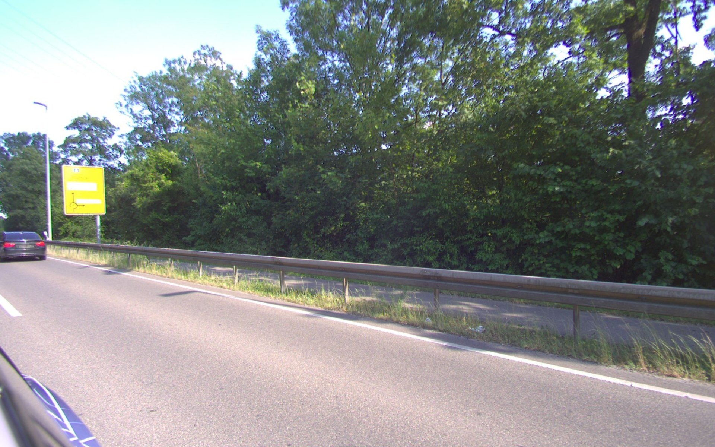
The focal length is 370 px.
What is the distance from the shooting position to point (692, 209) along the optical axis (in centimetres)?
627

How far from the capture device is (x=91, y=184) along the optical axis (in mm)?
27049

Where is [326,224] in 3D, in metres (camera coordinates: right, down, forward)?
(-0.96, 0.08, 13.76)

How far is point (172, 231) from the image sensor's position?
2216cm

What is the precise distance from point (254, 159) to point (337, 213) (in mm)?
5574

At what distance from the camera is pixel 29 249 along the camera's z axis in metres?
15.5

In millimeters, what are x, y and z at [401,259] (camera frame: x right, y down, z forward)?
(1401, 1026, 10550)

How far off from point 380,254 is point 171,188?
48.3 ft

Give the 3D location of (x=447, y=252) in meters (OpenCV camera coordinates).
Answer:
(2.37, 0.73, 9.29)

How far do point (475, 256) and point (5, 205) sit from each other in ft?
269

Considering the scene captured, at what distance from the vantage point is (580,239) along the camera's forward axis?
8156mm

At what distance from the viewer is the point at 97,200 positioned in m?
27.3

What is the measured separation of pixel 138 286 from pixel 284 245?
572 centimetres

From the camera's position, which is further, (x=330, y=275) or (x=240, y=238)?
(x=240, y=238)

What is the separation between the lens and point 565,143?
27.7ft

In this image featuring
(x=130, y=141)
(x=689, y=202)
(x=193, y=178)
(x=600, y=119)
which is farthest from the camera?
(x=130, y=141)

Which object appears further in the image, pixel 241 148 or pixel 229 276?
pixel 241 148

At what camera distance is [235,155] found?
15634mm

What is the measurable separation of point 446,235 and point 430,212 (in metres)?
0.81

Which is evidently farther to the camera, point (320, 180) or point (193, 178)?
point (193, 178)

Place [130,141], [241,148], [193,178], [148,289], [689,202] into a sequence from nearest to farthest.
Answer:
[689,202] < [148,289] < [241,148] < [193,178] < [130,141]

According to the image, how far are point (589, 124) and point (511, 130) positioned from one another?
4.82ft

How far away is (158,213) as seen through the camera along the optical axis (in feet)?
71.6
